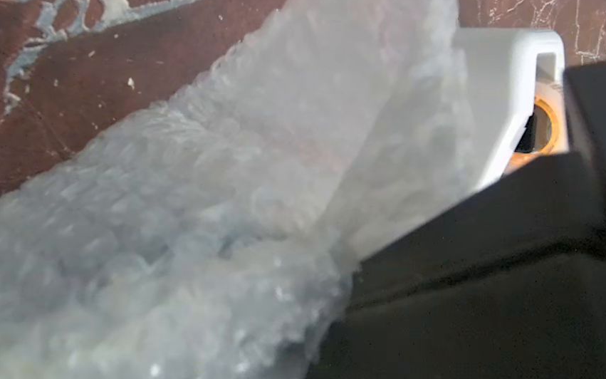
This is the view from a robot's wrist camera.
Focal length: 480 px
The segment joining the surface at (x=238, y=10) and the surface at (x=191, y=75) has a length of 1.3 inches.
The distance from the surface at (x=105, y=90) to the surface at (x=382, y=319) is 4.4 inches.
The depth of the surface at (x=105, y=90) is 5.8 inches.
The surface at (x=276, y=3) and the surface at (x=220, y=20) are 1.2 inches apart.
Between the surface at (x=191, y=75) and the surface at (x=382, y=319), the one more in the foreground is the surface at (x=382, y=319).
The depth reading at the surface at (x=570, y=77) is 3.8 inches.
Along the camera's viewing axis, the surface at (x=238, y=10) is 7.1 inches out.
